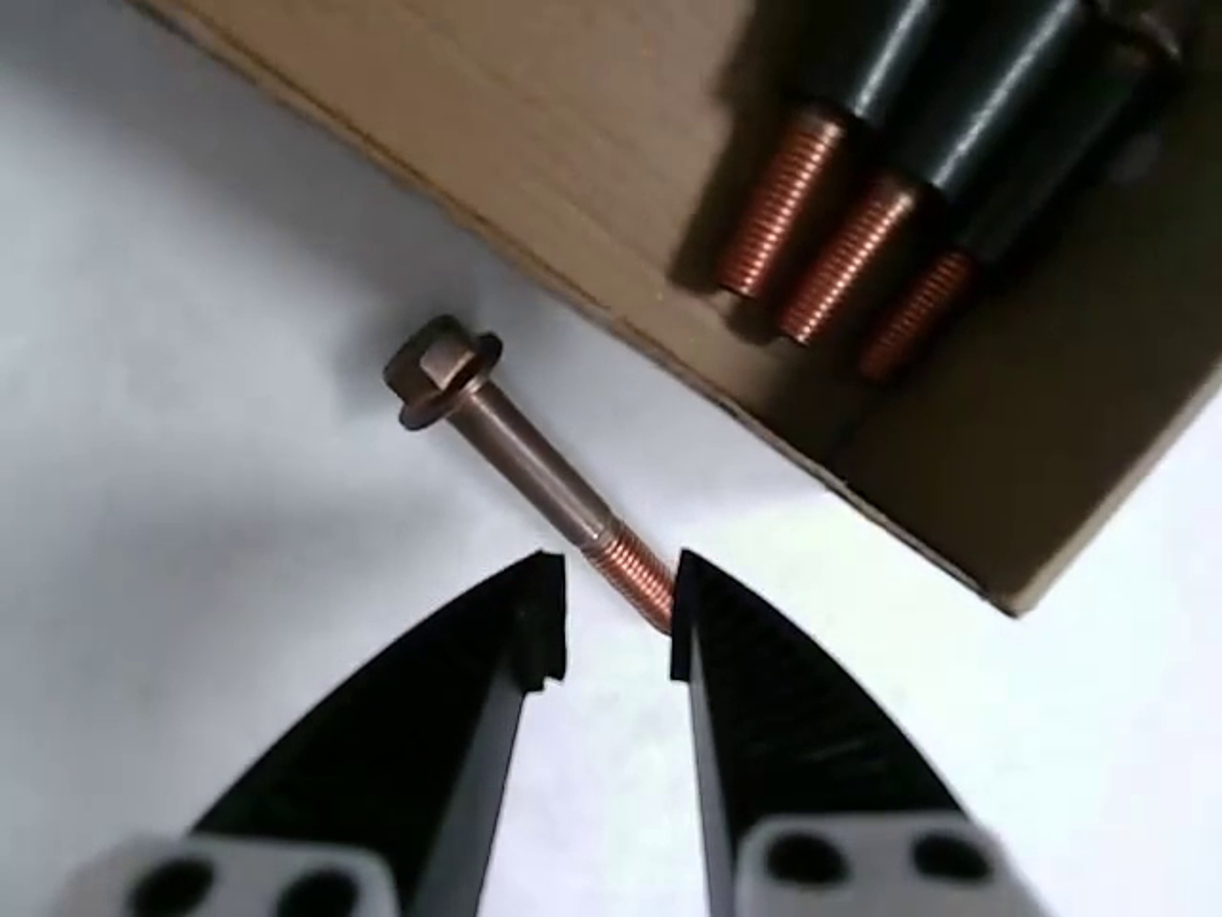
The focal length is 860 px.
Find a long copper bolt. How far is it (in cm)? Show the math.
Location: (940, 291)
Edge pixels: (868, 376), (967, 256)
Size in the image = √((967 − 868)² + (376 − 256)²) = 156 px
Physical size ≈ 2.6 cm
Depth = focal length × physical size / size in the image = 860 × 2.6 / 156 = 14.3 cm
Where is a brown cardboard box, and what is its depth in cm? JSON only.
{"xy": [592, 132], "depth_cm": 14.5}
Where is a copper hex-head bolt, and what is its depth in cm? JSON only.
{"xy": [440, 371], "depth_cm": 13.4}
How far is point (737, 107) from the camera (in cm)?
14.8
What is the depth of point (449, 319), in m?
0.140
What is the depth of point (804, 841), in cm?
7.1
